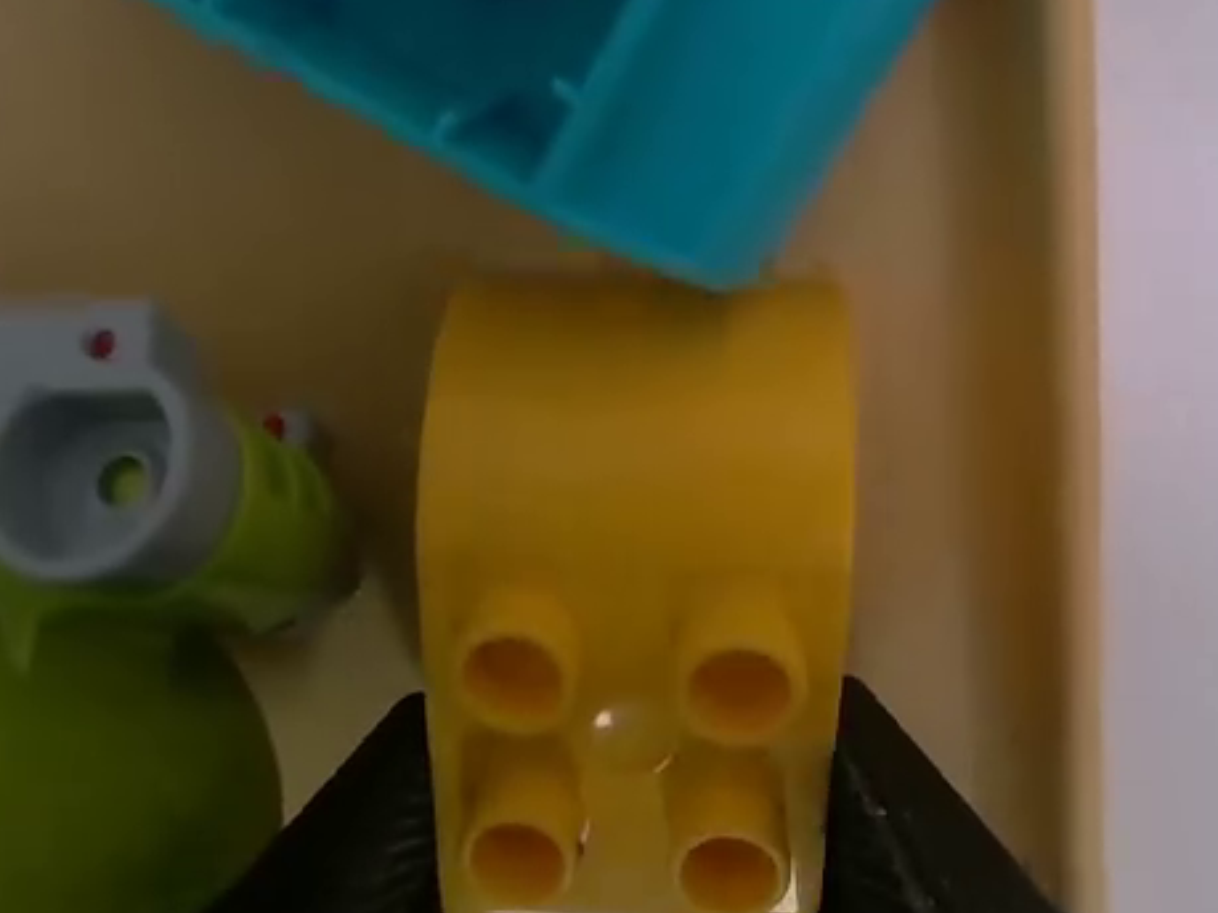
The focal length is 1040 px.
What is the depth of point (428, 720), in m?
0.08
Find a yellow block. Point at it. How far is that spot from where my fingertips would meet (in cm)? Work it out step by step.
Where the fingertips would meet: pixel (627, 744), depth ~ 9.5 cm
Yellow block: pixel (638, 489), depth ~ 7.2 cm
Forward = object depth - fingertip depth = 7.2 - 9.5 = -2.3 cm
Right of the fingertips ~ 0.1 cm
Down from the fingertips ~ -2.6 cm
Straight-line distance = sqrt(forward**2 + right**2 + down**2) = sqrt((-2.3)**2 + 0.1**2 + (-2.6)**2) = 3.5 cm
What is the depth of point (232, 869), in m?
0.08
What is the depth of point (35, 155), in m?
0.09
